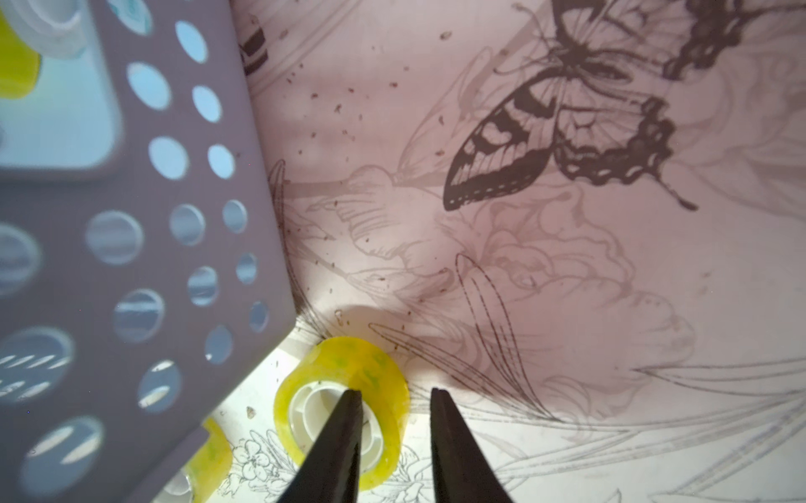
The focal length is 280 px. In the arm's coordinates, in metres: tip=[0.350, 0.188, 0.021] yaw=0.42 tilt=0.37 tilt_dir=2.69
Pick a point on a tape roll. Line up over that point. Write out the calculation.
Tape roll: at (345, 364)
Spot straight below the gripper: (398, 408)
Error right in the image ~ -0.018 m
Error up in the image ~ 0.014 m
Image right, in the arm's axes = (cos(yaw), sin(yaw)) = (cos(0.42), sin(0.42)) = (0.913, 0.408)
Image up, in the arm's axes = (-sin(yaw), cos(yaw)) = (-0.408, 0.913)
Move = error right * image right + error up * image up = -0.018 * (0.913, 0.408) + 0.014 * (-0.408, 0.913) = (-0.022, 0.005) m
Target = tip + move = (0.350, 0.188) + (-0.022, 0.005) = (0.328, 0.193) m
Distance to move = sqrt((-0.022)**2 + 0.005**2) = 0.023 m
Already lined up (within 0.02 m)? 0.023 >= 0.02, so no
